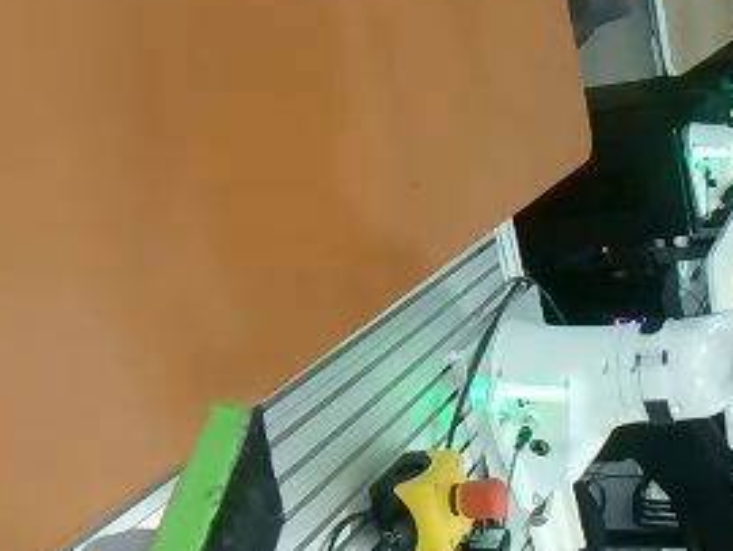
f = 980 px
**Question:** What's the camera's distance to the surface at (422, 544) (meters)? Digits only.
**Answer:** 0.820

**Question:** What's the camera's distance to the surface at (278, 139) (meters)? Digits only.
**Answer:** 0.601

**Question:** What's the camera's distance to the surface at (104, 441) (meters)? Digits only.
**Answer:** 0.459

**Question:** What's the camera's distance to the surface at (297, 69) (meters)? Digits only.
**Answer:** 0.624

